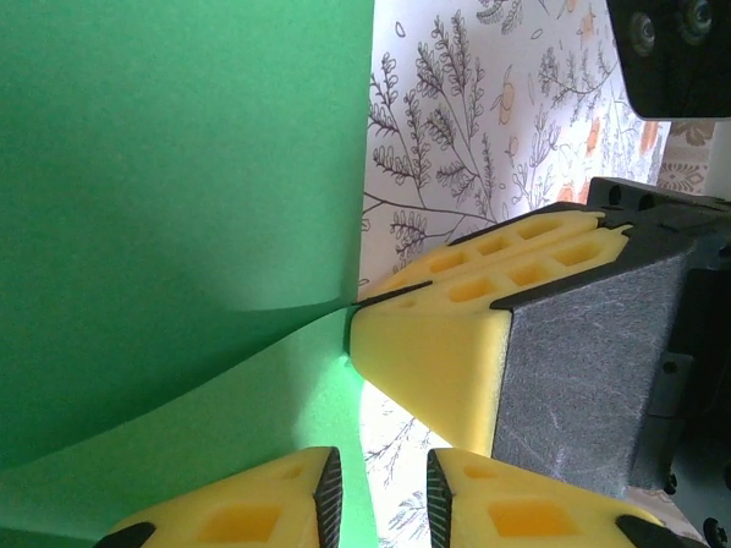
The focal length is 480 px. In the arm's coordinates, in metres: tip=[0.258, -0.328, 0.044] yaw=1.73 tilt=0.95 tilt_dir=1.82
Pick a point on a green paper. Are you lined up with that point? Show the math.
Green paper: at (291, 398)
Spot straight below the gripper: (292, 423)
Gap right in the image ≈ 0.001 m
Gap up in the image ≈ 0.007 m
Image right, in the arm's axes = (cos(yaw), sin(yaw)) = (cos(1.73), sin(1.73)) = (-0.159, 0.987)
Image up, in the arm's axes = (-sin(yaw), cos(yaw)) = (-0.987, -0.159)
Move = gap right · image right + gap up · image up = 0.001 · (-0.159, 0.987) + 0.007 · (-0.987, -0.159) = (-0.007, 0.000) m
Target = tip + move = (0.258, -0.328) + (-0.007, 0.000) = (0.251, -0.328) m
Length of the move = √((-0.007)² + 0.000²) = 0.007 m
Lined up (within 0.02 m)? 0.007 < 0.02, so yes
